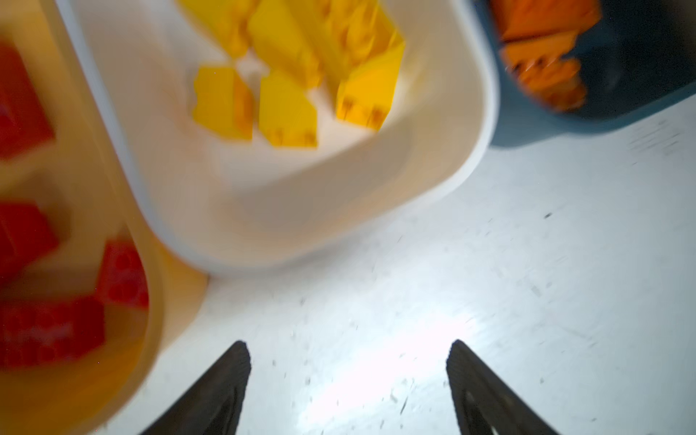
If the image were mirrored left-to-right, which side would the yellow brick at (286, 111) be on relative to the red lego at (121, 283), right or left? left
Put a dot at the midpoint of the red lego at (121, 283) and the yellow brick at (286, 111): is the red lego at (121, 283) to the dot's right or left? left
